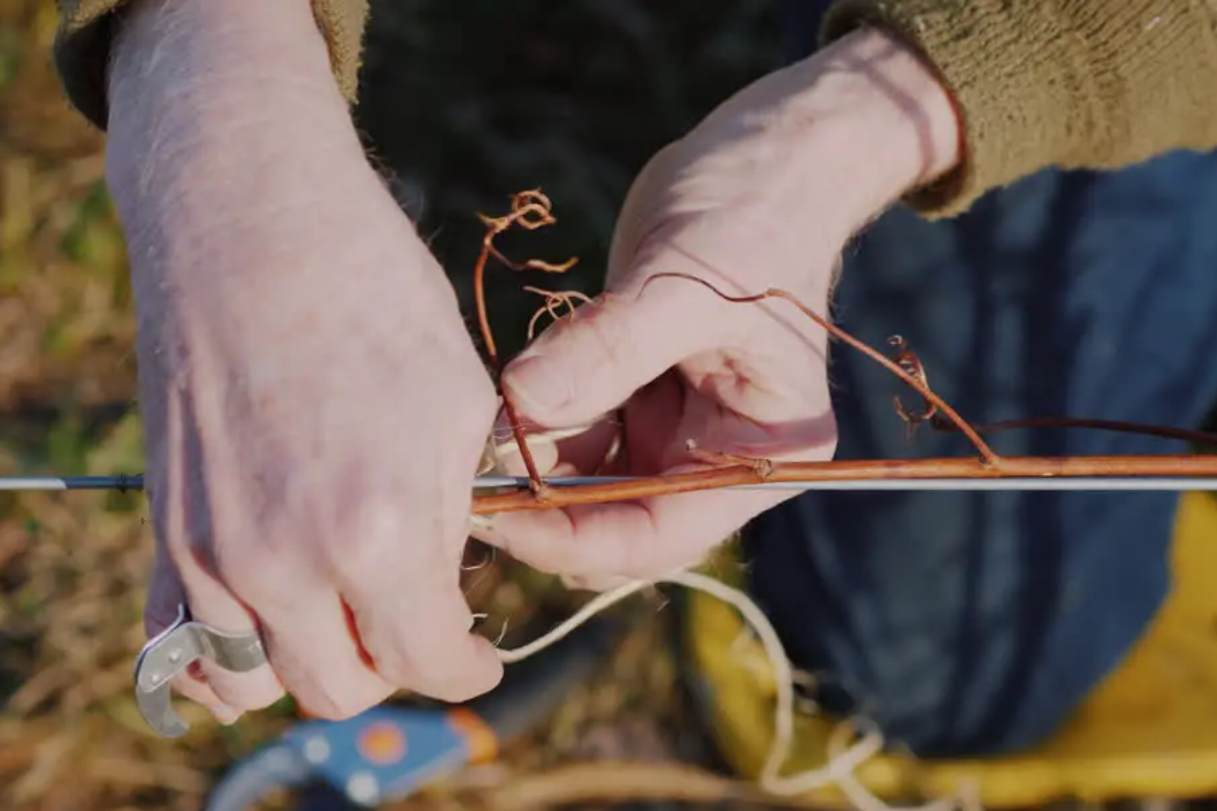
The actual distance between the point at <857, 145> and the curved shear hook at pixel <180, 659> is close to ten inches.
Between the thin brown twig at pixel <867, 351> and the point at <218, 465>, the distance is six inches.
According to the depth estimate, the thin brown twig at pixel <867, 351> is twenty-one inches from the camera.
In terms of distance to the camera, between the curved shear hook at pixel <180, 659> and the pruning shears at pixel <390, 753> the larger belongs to the pruning shears.
